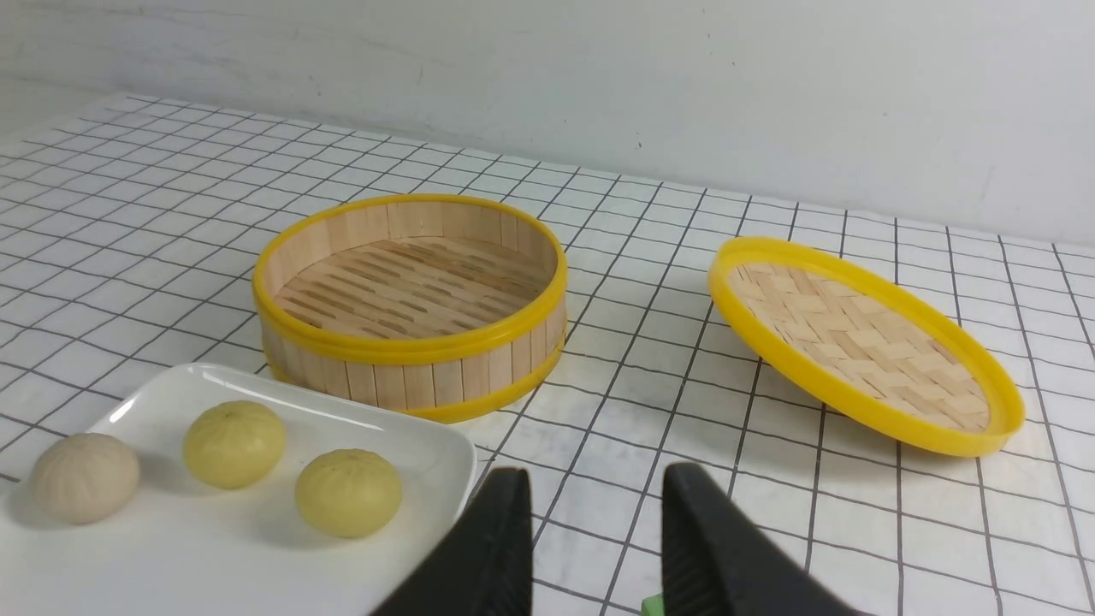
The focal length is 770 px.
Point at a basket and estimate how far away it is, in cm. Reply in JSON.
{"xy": [408, 285], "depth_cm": 60.7}
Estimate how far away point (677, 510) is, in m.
0.101
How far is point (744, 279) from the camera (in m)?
0.557
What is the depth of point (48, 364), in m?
0.558
